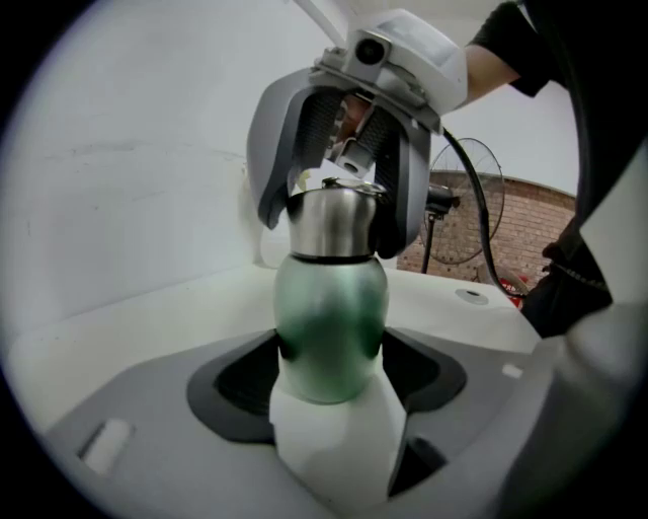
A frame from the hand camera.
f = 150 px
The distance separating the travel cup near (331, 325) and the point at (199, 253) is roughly 14.1in.
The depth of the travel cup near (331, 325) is 3.1in.
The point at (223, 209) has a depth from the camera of 12.5in.
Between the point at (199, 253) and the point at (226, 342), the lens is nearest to the point at (226, 342).
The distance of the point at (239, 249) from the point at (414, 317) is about 16.0in.
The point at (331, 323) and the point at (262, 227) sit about 16.0in from each other.
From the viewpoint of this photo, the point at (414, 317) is 6.9in away.
